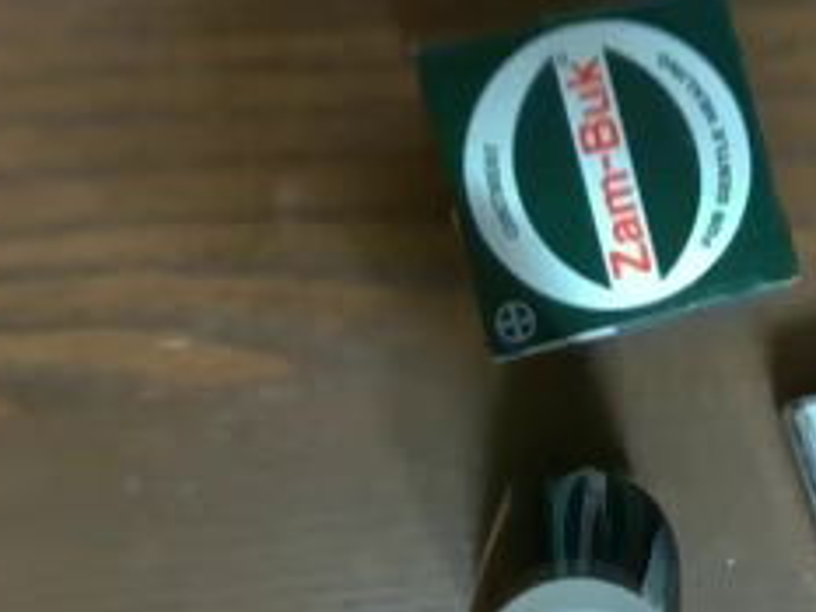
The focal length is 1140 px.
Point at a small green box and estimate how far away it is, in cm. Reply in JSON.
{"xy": [625, 232], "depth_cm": 22.1}
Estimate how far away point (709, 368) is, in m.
0.25
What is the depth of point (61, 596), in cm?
24.4
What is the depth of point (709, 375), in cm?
24.8
